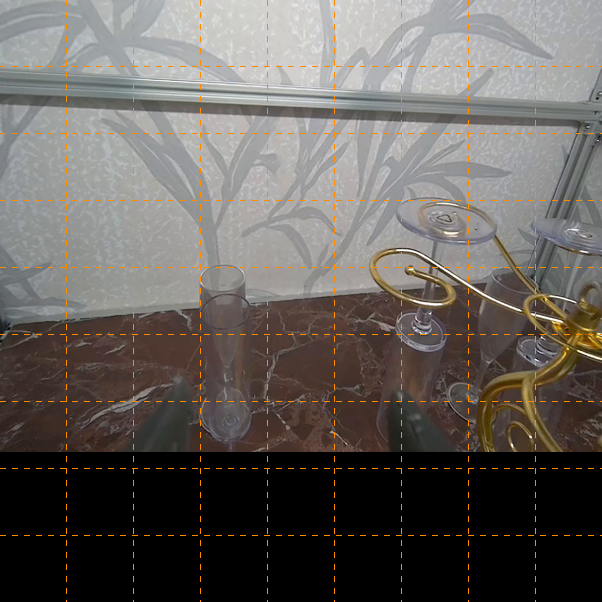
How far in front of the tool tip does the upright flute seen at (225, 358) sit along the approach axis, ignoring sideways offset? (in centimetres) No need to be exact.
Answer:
17 cm.
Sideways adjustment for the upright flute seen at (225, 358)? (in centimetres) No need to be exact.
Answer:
Left 5 cm.
